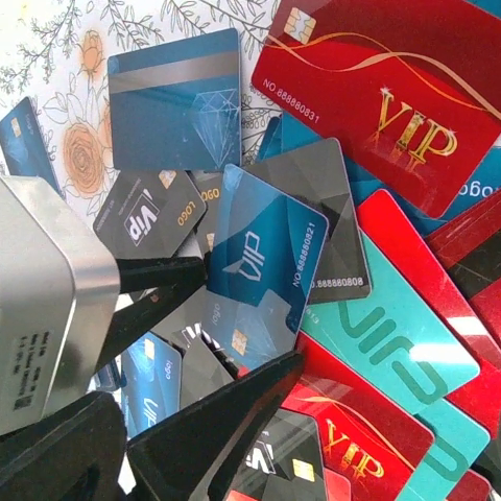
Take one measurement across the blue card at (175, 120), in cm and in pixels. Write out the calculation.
True span ≈ 5.3 cm
Edges: (172, 41), (178, 169)
Span in pixels = √((178 - 172)² + (169 - 41)²) = 128 px
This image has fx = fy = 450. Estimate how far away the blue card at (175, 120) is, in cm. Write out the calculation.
Depth = focal length × true span / span in pixels = 450 × 5.3 / 128 = 18.6 cm
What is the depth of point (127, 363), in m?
0.26
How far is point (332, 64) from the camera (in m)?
0.14
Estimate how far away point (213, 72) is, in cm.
17.9
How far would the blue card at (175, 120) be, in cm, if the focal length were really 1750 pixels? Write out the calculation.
Depth = focal length × true span / span in pixels = 1750 × 5.3 / 128 = 72.5 cm
